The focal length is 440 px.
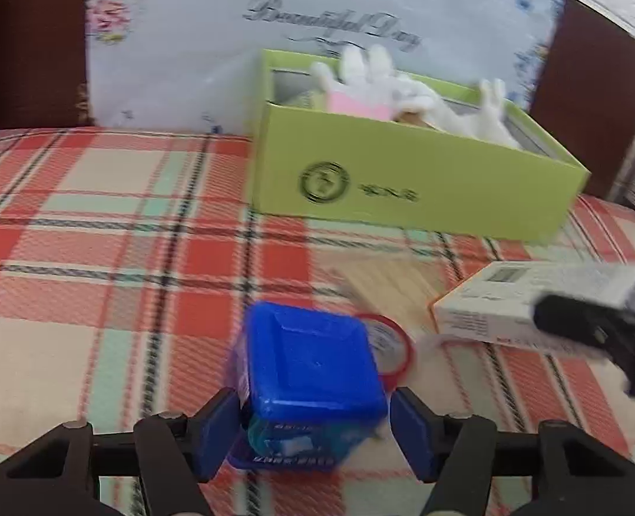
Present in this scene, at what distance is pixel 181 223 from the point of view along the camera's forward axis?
11.82 inches

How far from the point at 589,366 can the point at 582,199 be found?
313mm

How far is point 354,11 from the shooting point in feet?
1.231

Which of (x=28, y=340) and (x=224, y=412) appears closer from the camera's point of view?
(x=224, y=412)

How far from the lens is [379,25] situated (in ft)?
1.270

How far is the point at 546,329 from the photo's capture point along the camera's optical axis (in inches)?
6.18

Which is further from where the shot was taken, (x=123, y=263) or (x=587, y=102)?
(x=587, y=102)

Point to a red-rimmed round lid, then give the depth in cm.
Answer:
[390,342], 23.5 cm

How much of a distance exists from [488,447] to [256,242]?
0.776ft

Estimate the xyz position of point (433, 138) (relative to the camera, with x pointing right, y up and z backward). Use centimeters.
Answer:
(8.2, 8.6, -29.5)

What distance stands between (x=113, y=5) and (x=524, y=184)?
0.404m

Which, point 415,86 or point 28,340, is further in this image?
point 415,86

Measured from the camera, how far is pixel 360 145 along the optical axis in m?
0.296

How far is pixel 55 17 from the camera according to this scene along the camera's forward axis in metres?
0.328

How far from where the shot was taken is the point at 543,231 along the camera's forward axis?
0.370 meters

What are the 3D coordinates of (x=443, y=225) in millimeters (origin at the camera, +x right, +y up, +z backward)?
(105, 28, -354)

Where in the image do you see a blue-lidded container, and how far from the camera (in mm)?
[310, 374], 148 mm

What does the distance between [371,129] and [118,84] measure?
27.4 cm

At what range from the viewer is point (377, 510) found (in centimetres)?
17.4
